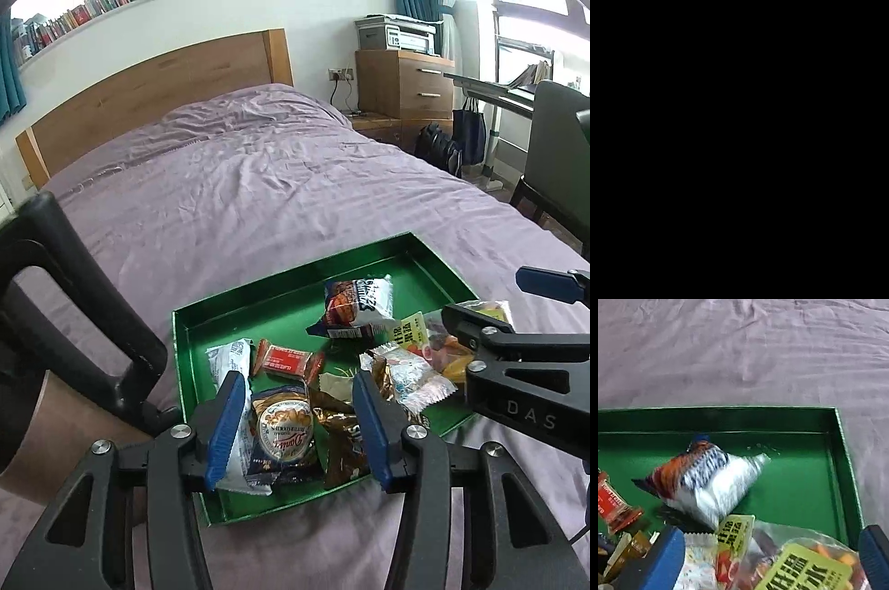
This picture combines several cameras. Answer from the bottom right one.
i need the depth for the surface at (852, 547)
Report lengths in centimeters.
~20.3 cm.
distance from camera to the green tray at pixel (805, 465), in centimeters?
~27.0 cm.
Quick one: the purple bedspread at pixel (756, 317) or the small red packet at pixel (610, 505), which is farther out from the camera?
The purple bedspread.
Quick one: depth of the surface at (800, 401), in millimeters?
~319 mm.
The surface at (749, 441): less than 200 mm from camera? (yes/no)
No.
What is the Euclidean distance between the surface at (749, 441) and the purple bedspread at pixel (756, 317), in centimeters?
~25.1 cm.
